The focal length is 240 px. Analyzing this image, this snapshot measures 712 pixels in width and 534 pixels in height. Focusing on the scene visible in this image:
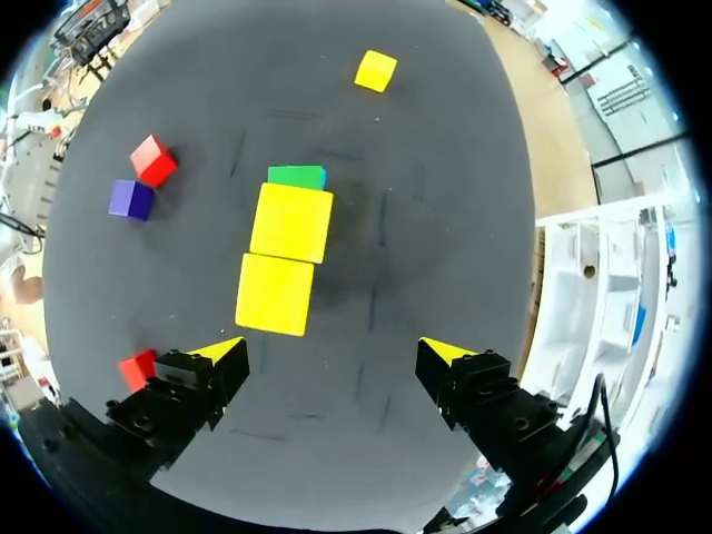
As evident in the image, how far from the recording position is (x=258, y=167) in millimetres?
177

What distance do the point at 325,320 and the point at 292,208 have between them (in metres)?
0.114

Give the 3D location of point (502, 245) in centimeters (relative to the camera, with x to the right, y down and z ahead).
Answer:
(17.5, -1.5, 21.1)

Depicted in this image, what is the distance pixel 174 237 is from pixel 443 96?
0.317 m

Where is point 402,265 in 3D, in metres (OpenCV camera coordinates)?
(0.052, 0.005, 0.193)

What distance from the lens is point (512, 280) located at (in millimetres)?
212

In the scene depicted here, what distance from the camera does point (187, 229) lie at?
0.166 m

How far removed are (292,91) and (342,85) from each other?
0.051m

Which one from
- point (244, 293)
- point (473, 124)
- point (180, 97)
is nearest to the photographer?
point (244, 293)

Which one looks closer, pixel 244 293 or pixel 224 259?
pixel 244 293

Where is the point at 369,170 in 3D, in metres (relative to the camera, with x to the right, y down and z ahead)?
(0.025, -0.076, 0.191)

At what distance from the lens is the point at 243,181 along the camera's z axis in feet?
0.572

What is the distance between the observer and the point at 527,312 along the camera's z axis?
21.6 centimetres

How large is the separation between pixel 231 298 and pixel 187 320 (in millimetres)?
49

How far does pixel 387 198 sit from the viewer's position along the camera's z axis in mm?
192

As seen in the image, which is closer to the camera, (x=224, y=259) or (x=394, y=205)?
(x=224, y=259)

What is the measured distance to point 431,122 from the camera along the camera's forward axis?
20.3cm

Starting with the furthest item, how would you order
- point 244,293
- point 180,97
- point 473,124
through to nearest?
1. point 473,124
2. point 180,97
3. point 244,293

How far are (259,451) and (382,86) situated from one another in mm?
386

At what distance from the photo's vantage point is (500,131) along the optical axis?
0.719 ft

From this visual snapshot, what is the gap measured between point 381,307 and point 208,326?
0.474 feet

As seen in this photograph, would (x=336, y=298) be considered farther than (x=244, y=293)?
Yes

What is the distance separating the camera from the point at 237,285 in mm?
172
